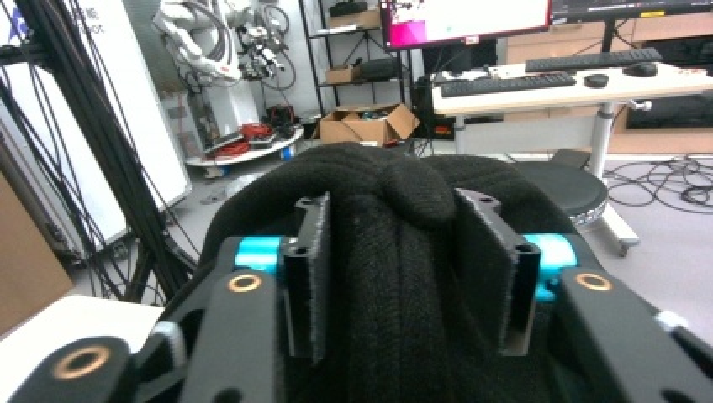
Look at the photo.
**Could you work out the distance between the spot at column 389, row 111 and the hat @ column 396, row 209?**
8 ft

**Tell me the distance between the camera and the spot at column 389, row 111.**
8 ft

**Order the spot at column 84, row 59 and the hat @ column 396, row 209 by distance to the camera: which is closest?**
the hat @ column 396, row 209

**Tell me the distance from the viewpoint to the spot at column 617, row 219.**
5 ft

**Please report the distance between the lens and the spot at column 184, row 192.**
7 ft

